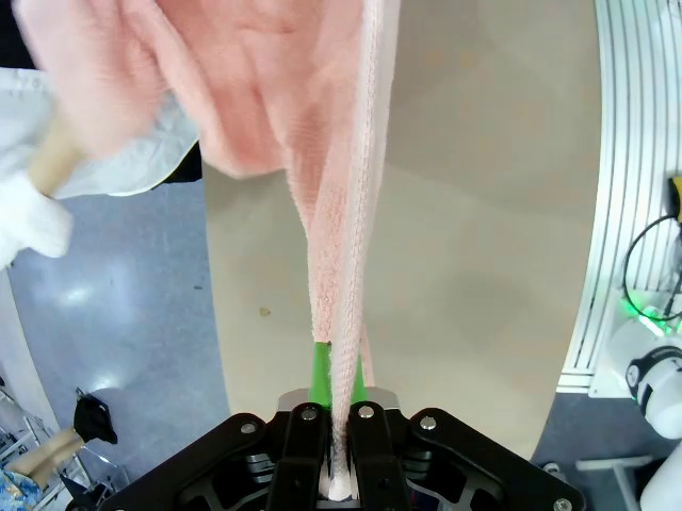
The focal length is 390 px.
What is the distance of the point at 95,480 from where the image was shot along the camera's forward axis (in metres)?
2.840

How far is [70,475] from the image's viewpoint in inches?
106.03

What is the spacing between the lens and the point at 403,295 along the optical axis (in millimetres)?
565

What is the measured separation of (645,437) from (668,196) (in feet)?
5.630

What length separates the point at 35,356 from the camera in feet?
8.251

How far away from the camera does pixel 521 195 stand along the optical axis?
0.481 metres

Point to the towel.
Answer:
[347, 244]

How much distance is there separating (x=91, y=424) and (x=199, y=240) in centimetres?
182.8

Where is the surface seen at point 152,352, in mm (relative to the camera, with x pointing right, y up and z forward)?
(-1064, -520, 1990)

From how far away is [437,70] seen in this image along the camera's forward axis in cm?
46.2

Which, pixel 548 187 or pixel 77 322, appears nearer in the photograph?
pixel 548 187

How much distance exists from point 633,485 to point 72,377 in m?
3.727

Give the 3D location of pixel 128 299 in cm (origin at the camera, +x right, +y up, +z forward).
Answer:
(-117.3, -21.1, 192.6)

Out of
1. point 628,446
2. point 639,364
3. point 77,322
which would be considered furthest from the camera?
point 77,322

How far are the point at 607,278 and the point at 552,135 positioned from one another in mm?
333

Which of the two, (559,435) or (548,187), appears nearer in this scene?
(548,187)

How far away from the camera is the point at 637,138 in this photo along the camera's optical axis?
1.697 feet

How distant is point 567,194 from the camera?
0.461 metres
